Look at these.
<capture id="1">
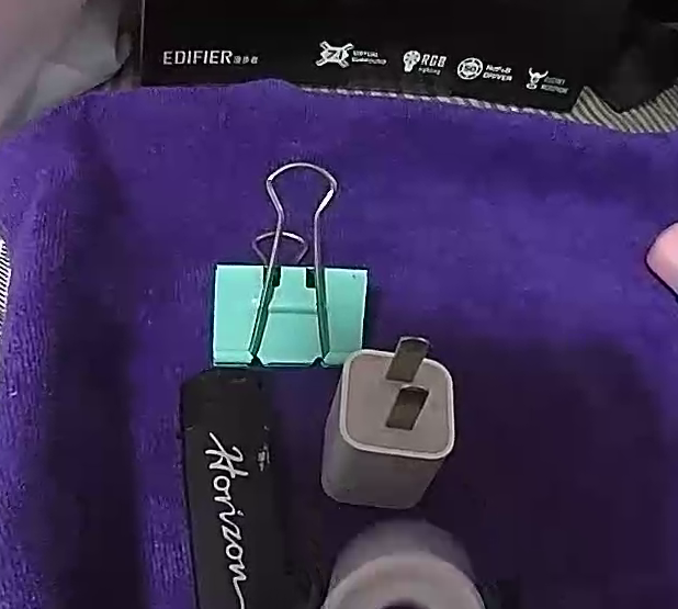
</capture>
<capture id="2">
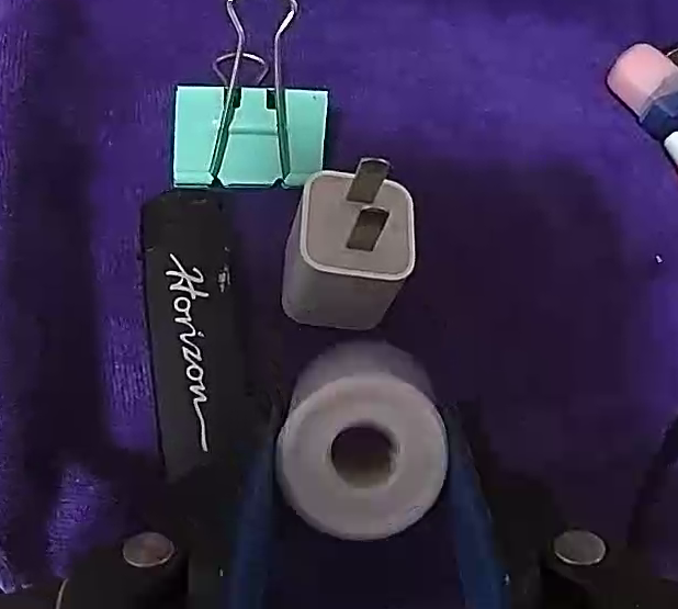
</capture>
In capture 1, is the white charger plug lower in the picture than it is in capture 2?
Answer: Yes.
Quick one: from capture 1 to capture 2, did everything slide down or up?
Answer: Up.
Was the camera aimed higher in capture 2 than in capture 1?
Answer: No.
